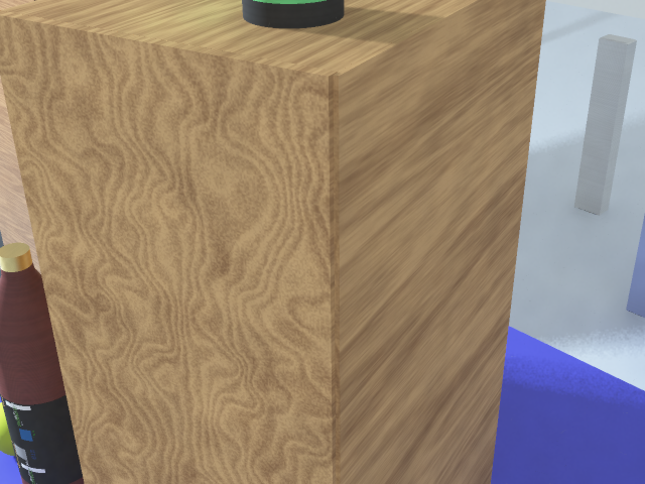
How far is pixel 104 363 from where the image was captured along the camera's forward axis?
0.664m

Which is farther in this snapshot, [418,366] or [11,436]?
[11,436]

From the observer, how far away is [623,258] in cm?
268.0

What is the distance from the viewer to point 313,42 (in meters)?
0.491

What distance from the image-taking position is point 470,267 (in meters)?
0.705

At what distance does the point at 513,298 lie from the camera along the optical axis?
248.8 cm

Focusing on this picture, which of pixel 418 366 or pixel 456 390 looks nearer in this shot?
pixel 418 366

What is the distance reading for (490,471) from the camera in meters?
0.950

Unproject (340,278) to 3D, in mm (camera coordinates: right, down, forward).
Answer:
(10, 22, 500)

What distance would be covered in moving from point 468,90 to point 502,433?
57.2cm

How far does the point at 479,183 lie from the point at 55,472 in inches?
21.97

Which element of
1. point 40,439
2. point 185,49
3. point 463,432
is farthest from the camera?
point 40,439

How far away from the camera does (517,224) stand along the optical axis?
0.794 metres

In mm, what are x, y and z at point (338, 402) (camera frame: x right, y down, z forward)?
(10, 103, 546)

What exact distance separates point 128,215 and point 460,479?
46.1cm

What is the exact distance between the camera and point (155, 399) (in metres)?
0.648

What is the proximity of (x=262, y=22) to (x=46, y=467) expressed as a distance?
0.595m

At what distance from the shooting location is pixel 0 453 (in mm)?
1024

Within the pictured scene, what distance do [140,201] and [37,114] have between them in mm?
96

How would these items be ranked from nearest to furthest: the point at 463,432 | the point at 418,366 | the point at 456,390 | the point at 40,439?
the point at 418,366 < the point at 456,390 < the point at 463,432 < the point at 40,439

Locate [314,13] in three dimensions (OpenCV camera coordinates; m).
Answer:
(-0.005, -0.139, 0.516)

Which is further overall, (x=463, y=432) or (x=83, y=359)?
(x=463, y=432)
